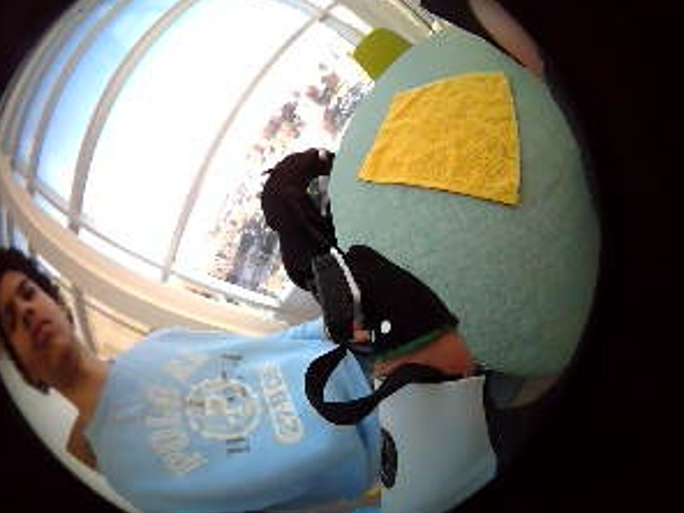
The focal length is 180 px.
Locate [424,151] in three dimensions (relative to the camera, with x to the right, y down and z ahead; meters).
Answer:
(0.141, -0.162, 0.255)

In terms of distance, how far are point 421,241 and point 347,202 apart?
0.664 feet

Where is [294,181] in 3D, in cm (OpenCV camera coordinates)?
(-16.7, -28.0, 61.2)

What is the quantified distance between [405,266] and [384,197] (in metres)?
0.131

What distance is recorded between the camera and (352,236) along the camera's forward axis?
1.110 ft

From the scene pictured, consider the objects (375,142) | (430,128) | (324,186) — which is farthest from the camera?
(324,186)

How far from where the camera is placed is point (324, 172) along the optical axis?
25.58 inches

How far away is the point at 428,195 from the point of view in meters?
0.236

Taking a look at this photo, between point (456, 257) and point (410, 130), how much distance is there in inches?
10.04

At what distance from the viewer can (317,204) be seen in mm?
638

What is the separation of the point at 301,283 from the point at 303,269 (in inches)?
3.36

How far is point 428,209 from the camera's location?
23.2cm

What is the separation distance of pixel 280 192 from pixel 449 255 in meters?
0.582

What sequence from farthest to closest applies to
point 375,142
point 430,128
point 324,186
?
point 324,186, point 375,142, point 430,128

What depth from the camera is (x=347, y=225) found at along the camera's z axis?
1.180ft

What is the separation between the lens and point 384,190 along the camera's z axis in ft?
0.998

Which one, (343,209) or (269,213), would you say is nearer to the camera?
(343,209)

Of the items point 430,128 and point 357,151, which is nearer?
point 430,128

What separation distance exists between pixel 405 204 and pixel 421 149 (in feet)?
0.337

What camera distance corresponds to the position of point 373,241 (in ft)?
0.964

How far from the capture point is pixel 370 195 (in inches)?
12.96

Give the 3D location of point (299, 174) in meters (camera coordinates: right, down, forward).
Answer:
(-0.150, -0.309, 0.615)
